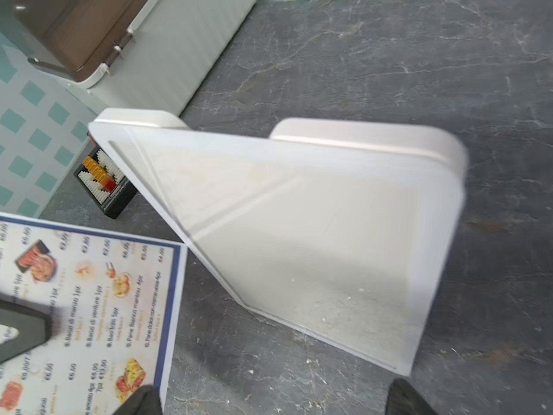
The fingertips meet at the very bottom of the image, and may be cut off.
On which side, left or right, of the fingers is the menus near (105, 280)? Tell me briefly.

Hmm, left.

How far past the fingertips, in the pointing direction, is the menus near (105, 280)? Measure in cm. Tell me briefly.

The menus near (105, 280): 10.0 centimeters.

